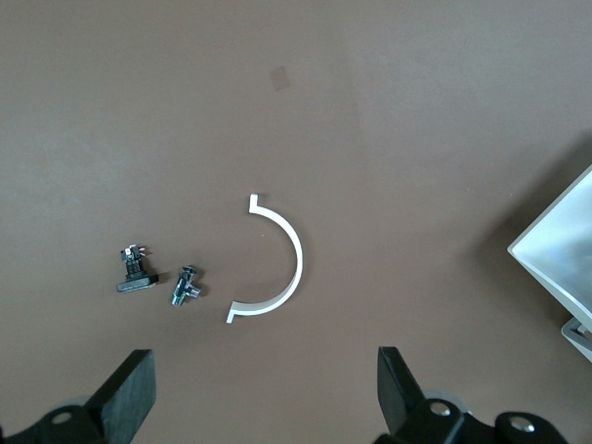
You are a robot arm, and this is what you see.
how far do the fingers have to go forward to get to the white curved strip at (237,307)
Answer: Roughly 0.396 meters.
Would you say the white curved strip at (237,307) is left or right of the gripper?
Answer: Left.
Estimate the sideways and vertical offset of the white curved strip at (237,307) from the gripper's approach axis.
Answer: Left by 0.072 meters, then down by 0.114 meters.
